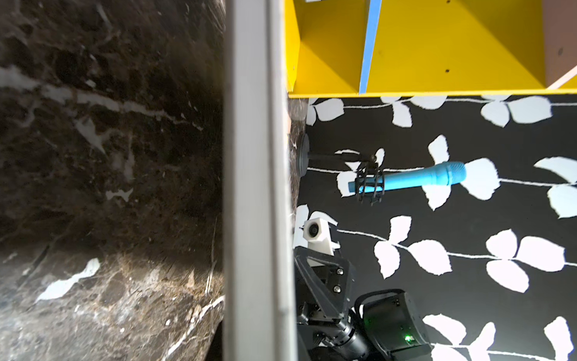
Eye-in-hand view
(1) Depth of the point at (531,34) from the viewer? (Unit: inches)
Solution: Looks like 18.3 inches.
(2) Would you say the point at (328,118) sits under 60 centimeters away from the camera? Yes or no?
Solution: No
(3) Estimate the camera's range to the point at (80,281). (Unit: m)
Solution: Approximately 0.114 meters.
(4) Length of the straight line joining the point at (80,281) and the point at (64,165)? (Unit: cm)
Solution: Approximately 5.3 centimeters.
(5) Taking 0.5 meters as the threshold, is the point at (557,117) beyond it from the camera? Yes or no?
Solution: Yes
